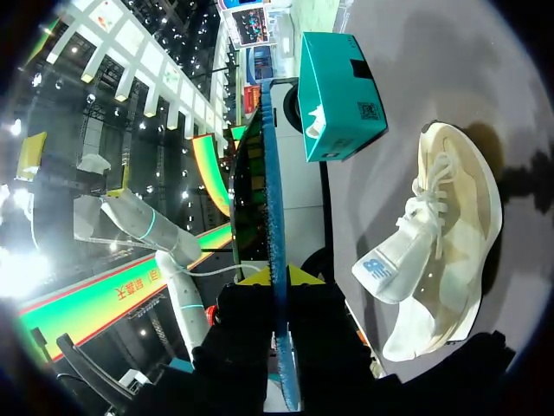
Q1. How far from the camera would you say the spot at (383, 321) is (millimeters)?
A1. 345

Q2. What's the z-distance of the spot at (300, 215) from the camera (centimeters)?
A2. 254.3

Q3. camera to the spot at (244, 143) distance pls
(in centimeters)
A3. 271.7

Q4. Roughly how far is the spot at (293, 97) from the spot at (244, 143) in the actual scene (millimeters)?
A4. 1081

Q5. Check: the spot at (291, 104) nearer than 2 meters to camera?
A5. Nope.

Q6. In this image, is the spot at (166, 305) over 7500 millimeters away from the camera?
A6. Nope.

